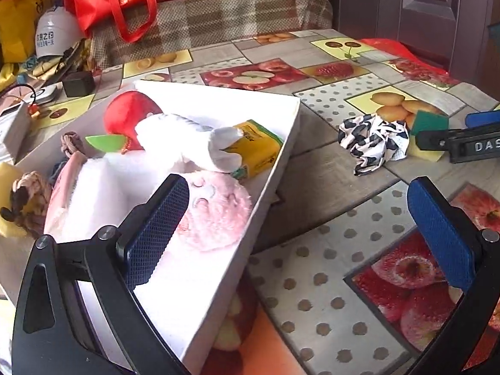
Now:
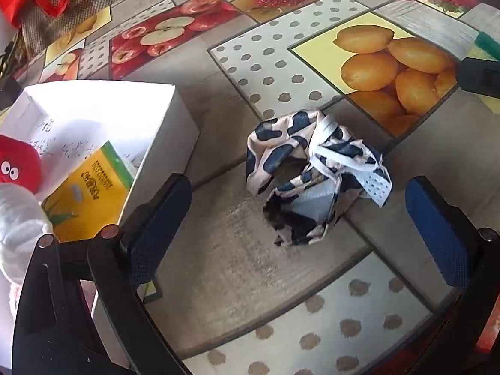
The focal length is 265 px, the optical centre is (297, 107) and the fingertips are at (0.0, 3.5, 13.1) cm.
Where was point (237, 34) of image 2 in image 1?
[310, 88]
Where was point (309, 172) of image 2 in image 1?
[372, 136]
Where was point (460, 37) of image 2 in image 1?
[447, 101]
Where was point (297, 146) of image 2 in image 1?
[366, 126]
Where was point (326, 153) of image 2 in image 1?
[381, 128]
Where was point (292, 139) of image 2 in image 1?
[365, 122]
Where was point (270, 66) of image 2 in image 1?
[334, 106]
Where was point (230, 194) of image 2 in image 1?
[325, 156]
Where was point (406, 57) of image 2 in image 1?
[412, 109]
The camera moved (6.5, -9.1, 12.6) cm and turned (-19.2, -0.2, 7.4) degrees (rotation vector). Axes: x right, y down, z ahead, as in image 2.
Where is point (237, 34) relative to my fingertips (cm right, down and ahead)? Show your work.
In image 1: (310, 88)
Lens distortion: small
Without the rotation = (310, 88) rotated by (19.2, 0.2, -7.4) degrees = (303, -9)
Shift in x = 303 - 237 = 66 px
Pixels from centre = 303 - 297 = 6 px
Depth = (focal length * move right - pixels from centre * move ahead) / shift = (265 * 6.5 - 6 * 12.6) / 66 = (1722.5 - 75.6) / 66 = 1646.9 / 66 = 25.0 cm
Right of the camera: about -5.9 cm
Down from the camera: about -7.3 cm
From the fingertips = (right, down, depth) - fingertips = (-5.9, -7.3, 25.0) - (0.0, 3.5, 13.1) = (-5.9, -10.8, 11.9) cm
Between the fingers? no
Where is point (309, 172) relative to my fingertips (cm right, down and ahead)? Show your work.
In image 1: (372, 136)
Lens distortion: small
Without the rotation = (372, 136) rotated by (19.2, 0.2, -7.4) degrees = (372, 36)
Shift in y = 36 - 172 = -136 px
Pixels from centre = 36 - 107 = -71 px
Depth = (focal length * move down - pixels from centre * move ahead) / shift = (265 * (-9.1) - (-71) * 12.6) / (-136) = (-2411.5 - (-894.6)) / (-136) = -1516.9 / (-136) = 11.2 cm
Right of the camera = (x - centre x) * depth / focal length = (309 - 297) * 11.2 / 265 = 0.5 cm
Down from the camera = (y - centre y) * depth / focal length = (172 - 107) * 11.2 / 265 = 2.7 cm
From the fingertips = (right, down, depth) - fingertips = (0.5, 2.7, 11.2) - (0.0, 3.5, 13.1) = (0.5, -0.8, -1.9) cm
Between the fingers? maybe
